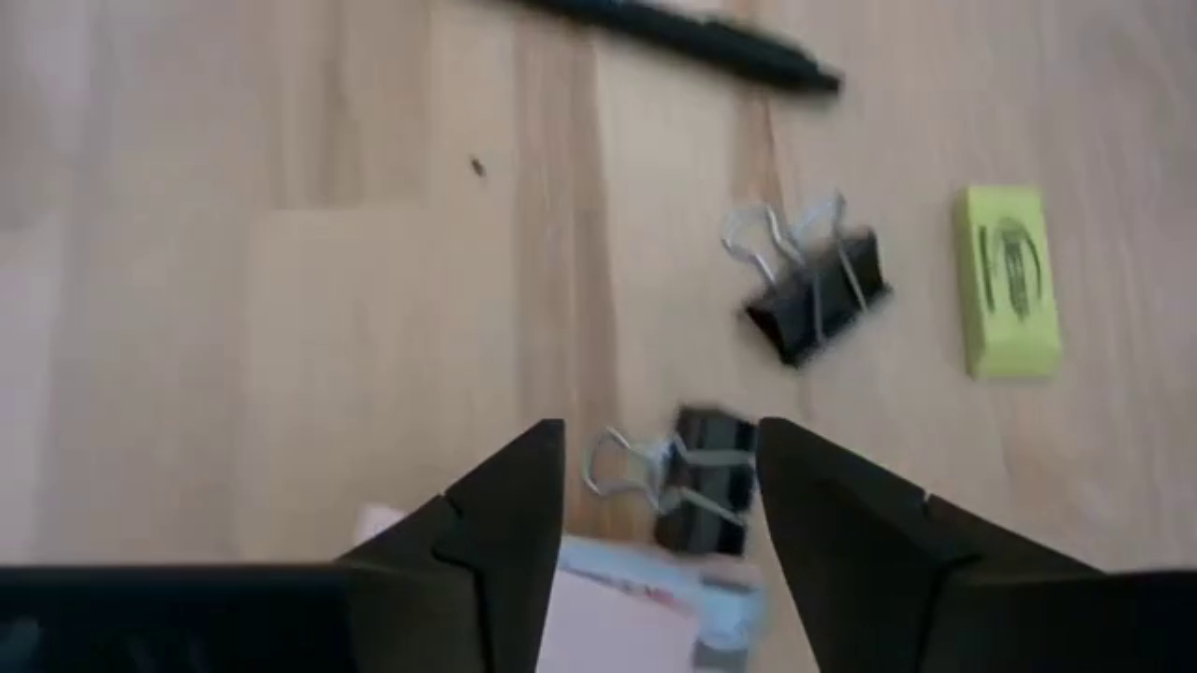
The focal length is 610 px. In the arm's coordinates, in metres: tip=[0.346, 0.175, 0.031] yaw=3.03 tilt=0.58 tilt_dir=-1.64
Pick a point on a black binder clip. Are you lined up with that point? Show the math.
Black binder clip: pixel (683, 481)
Where the gripper would land: (648, 451)
Error right in the image ≈ 0.008 m
Error up in the image ≈ -0.006 m
Image right, in the arm's axes = (cos(yaw), sin(yaw)) = (cos(3.03), sin(3.03)) = (-0.994, 0.111)
Image up, in the arm's axes = (-sin(yaw), cos(yaw)) = (-0.111, -0.994)
Move = error right × image right + error up × image up = 0.008 × (-0.994, 0.111) + (-0.006) × (-0.111, -0.994) = (-0.007, 0.007) m
Target = tip + move = (0.346, 0.175) + (-0.007, 0.007) = (0.339, 0.182) m
Distance to move = √((-0.007)² + 0.007²) = 0.010 m
Lined up (within 0.02 m)? 0.010 < 0.02, so yes
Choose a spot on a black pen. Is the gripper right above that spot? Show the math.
Black pen: pixel (692, 38)
Where the gripper would land: (648, 451)
Error right in the image ≈ 0.013 m
Error up in the image ≈ 0.111 m
Image right, in the arm's axes = (cos(yaw), sin(yaw)) = (cos(3.03), sin(3.03)) = (-0.994, 0.111)
Image up, in the arm's axes = (-sin(yaw), cos(yaw)) = (-0.111, -0.994)
Move = error right × image right + error up × image up = 0.013 × (-0.994, 0.111) + 0.111 × (-0.111, -0.994) = (-0.025, -0.109) m
Target = tip + move = (0.346, 0.175) + (-0.025, -0.109) = (0.321, 0.066) m
Distance to move = √((-0.025)² + (-0.109)²) = 0.112 m
Lined up (within 0.02 m)? 0.112 ≥ 0.02, so no
